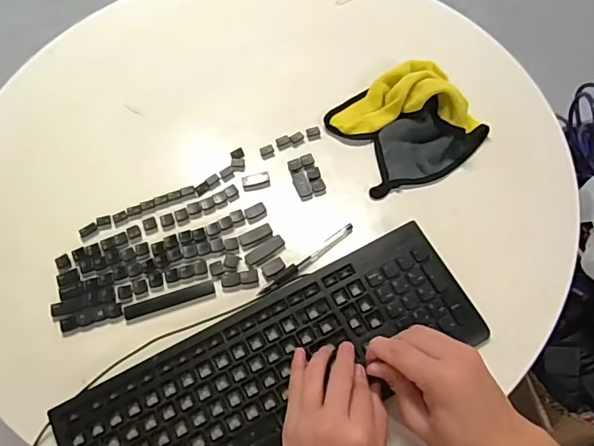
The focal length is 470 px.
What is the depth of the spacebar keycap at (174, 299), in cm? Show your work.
Opposite edges: (124, 315), (214, 287)
Real size ≈ 10.5 cm
Size in pixels = √((214 − 124)² + (315 − 287)²) = 94 px
Depth = focal length × real size / size in pixels = 470 × 10.5 / 94 = 52.5 cm
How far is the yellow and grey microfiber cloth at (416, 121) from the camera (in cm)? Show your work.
Opposite edges: (370, 198), (481, 122)
Real size ≈ 16.5 cm
Size in pixels = √((481 − 370)² + (198 − 122)²) = 135 px
Depth = focal length × real size / size in pixels = 470 × 16.5 / 135 = 57.4 cm
